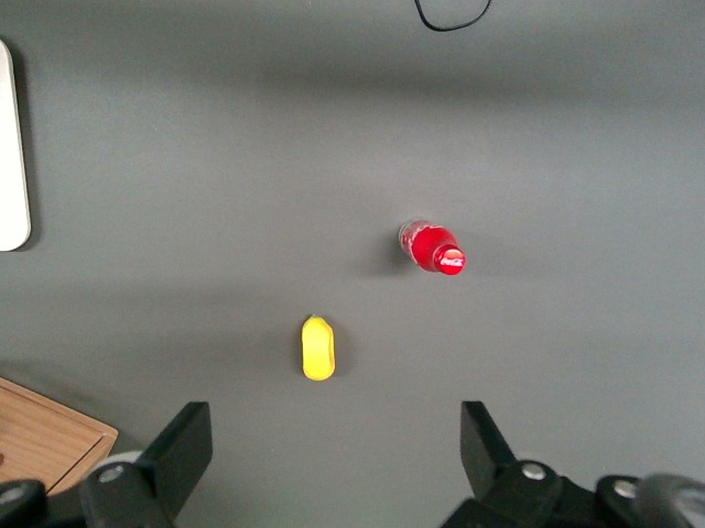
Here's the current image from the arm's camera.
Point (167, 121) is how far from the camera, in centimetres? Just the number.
55.3
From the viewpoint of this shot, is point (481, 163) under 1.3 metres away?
yes
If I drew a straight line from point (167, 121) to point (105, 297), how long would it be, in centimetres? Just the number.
24.9
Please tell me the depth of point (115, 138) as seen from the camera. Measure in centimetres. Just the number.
55.3
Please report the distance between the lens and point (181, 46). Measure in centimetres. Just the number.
53.6
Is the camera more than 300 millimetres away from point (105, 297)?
yes
